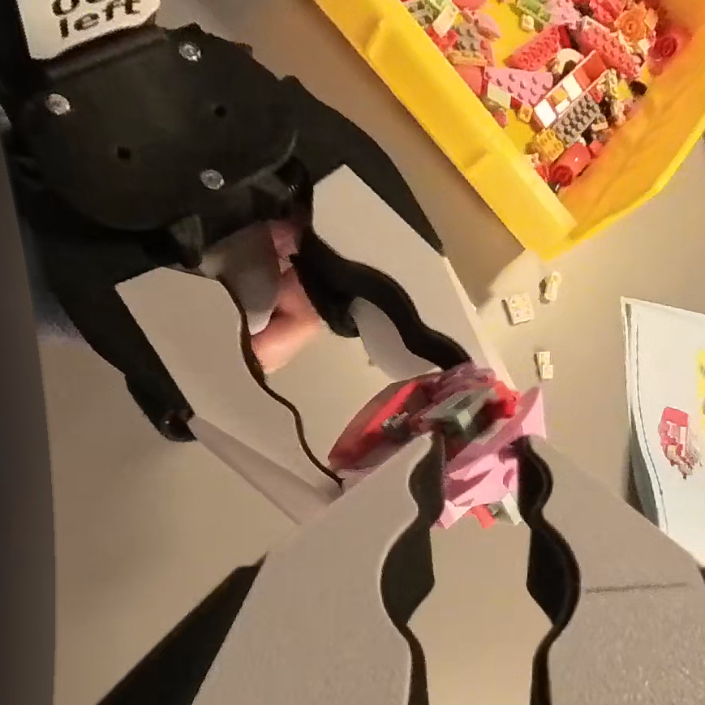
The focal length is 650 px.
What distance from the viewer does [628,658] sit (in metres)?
0.068

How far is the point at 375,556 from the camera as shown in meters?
0.094

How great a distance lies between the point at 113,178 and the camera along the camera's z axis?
20.5cm

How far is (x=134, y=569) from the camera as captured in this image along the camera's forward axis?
287 millimetres

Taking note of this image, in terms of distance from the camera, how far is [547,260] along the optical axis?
0.421m

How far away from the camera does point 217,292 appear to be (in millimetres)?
198

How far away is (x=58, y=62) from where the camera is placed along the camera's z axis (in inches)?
8.57
